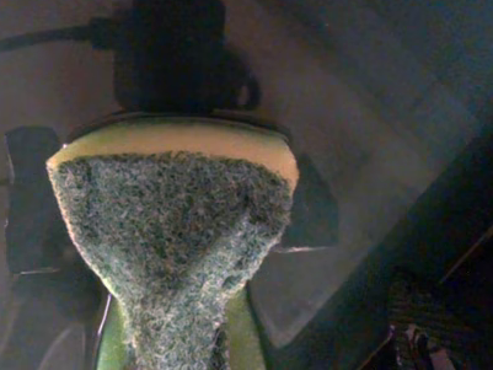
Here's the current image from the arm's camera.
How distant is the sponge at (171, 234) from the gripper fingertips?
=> Close to 2.4 cm.
